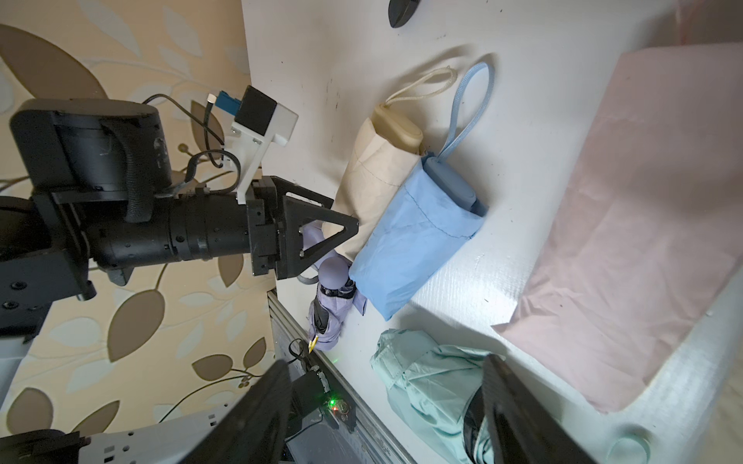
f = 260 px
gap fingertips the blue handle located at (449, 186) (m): 0.14
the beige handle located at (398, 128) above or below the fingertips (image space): above
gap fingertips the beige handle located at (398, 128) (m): 0.19
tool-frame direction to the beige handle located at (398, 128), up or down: up
